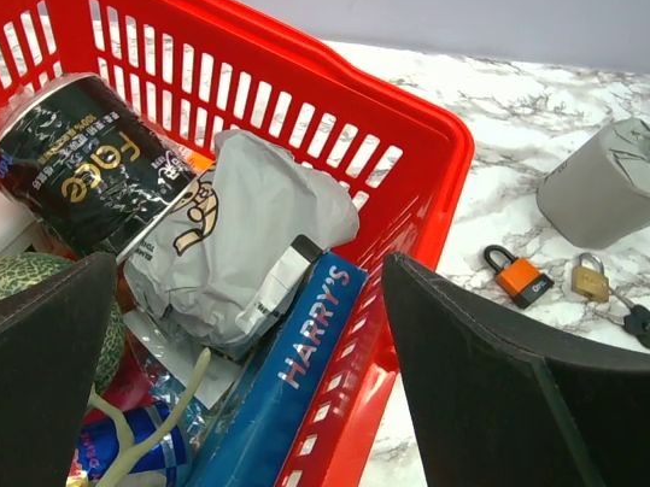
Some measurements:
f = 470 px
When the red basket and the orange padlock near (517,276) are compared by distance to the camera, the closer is the red basket.
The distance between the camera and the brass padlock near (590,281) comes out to 20 inches.
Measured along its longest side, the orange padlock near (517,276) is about 3 inches.
